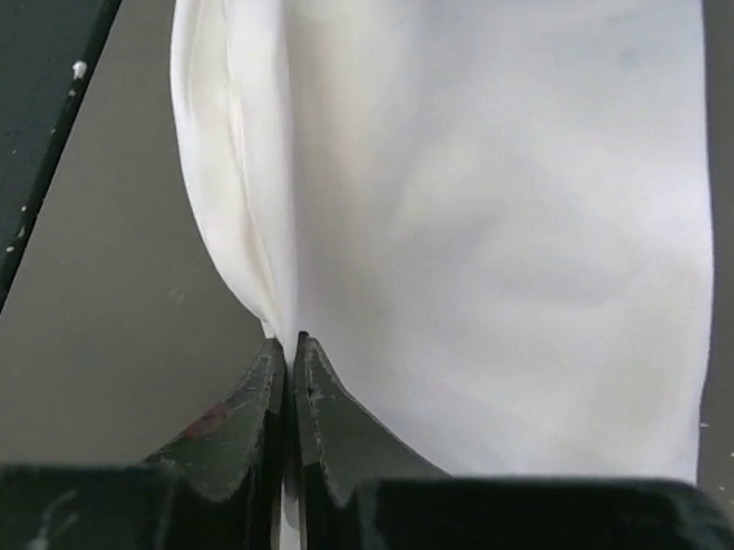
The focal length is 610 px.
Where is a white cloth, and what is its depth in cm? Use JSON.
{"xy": [442, 121], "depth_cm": 15.8}
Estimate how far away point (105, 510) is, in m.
0.03
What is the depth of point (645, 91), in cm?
15.6
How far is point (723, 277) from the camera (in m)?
0.17
